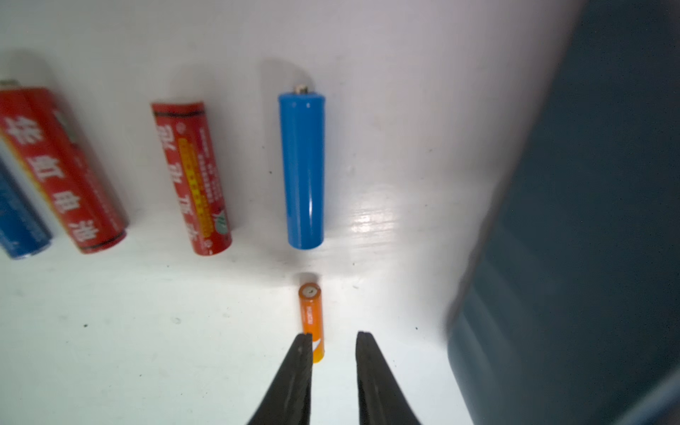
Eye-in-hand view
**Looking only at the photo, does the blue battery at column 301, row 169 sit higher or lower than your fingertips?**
higher

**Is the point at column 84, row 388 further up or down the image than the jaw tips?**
down

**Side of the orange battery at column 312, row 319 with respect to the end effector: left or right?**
left

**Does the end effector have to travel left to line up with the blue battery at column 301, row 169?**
yes

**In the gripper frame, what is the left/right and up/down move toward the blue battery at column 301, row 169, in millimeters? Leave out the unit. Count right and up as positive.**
(-11, 66)

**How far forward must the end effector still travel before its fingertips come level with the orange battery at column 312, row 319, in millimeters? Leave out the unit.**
16

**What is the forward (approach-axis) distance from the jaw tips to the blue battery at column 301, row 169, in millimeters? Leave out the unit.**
8

